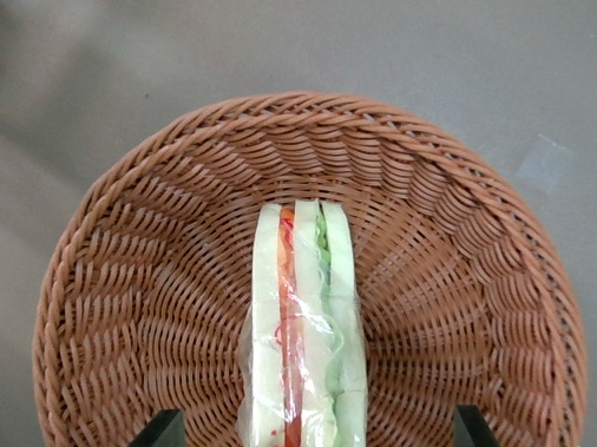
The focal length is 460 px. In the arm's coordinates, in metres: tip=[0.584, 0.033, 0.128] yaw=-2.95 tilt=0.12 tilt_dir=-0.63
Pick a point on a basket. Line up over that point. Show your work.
Basket: at (471, 316)
Spot straight below the gripper: (327, 364)
Error right in the picture ≈ 0.076 m
Error up in the picture ≈ 0.001 m
Picture right, in the arm's axes = (cos(yaw), sin(yaw)) = (cos(-2.95), sin(-2.95)) = (-0.982, -0.190)
Picture up, in the arm's axes = (-sin(yaw), cos(yaw)) = (0.190, -0.982)
Move = error right × picture right + error up × picture up = 0.076 × (-0.982, -0.190) + 0.001 × (0.190, -0.982) = (-0.074, -0.015) m
Target = tip + move = (0.584, 0.033) + (-0.074, -0.015) = (0.510, 0.018) m
Distance to move = √((-0.074)² + (-0.015)²) = 0.076 m
Already lined up (within 0.02 m)? 0.076 ≥ 0.02, so no
